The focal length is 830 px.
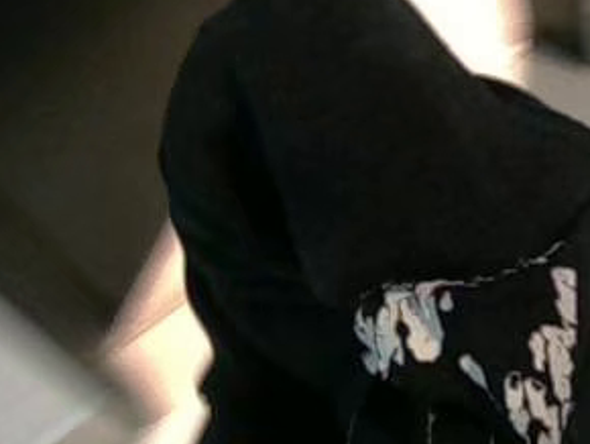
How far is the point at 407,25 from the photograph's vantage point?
0.084 m

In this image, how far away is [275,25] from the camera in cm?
8.8

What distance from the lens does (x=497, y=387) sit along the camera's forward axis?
68mm

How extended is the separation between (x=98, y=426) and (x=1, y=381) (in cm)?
10.0

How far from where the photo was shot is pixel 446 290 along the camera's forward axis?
2.77 inches

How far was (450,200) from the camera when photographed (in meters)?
0.075

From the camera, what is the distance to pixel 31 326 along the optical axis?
0.841 meters

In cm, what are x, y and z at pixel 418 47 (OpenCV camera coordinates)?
(1.2, -1.8, 8.2)

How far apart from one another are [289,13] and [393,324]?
1.43 inches

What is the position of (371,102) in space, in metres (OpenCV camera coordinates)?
(0.007, -0.012, 0.079)

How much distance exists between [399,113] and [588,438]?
3.4 cm

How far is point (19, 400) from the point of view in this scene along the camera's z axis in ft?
2.799

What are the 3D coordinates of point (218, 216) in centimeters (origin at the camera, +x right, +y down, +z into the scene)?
(-0.9, -0.1, 9.9)

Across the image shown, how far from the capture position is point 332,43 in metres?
0.083

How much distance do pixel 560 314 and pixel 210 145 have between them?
0.149 ft

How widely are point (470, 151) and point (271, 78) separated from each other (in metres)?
0.023

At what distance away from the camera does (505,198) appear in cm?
7.5
